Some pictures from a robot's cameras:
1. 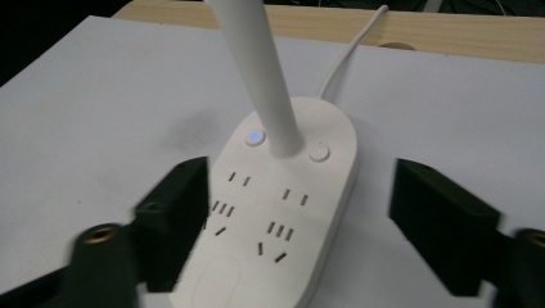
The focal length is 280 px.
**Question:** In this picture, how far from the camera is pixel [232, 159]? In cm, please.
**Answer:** 21.1

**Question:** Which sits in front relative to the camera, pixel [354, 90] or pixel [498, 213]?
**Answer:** pixel [498, 213]

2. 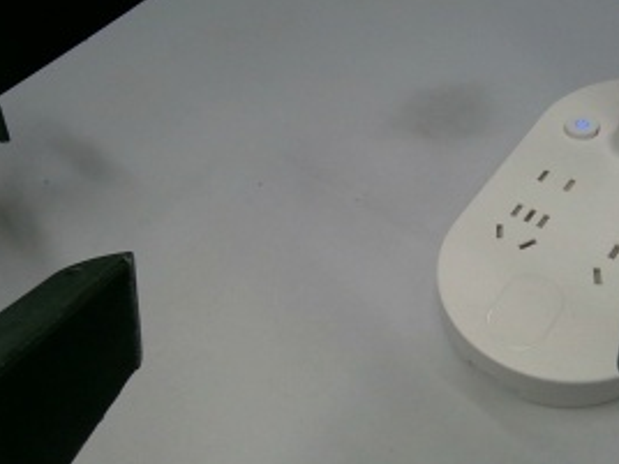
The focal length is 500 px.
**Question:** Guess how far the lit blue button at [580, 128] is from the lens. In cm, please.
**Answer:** 24.0

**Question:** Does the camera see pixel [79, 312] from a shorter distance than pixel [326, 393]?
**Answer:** Yes

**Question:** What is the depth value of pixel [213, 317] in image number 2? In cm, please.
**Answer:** 27.9

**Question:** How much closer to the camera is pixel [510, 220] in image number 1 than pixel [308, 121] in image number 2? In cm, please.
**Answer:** 18.8

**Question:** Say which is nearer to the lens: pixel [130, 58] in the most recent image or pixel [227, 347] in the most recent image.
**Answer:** pixel [227, 347] in the most recent image

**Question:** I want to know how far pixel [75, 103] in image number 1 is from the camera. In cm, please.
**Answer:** 37.1

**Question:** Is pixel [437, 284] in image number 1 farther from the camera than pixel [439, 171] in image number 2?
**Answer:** No

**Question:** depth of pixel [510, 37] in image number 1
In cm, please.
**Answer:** 25.6

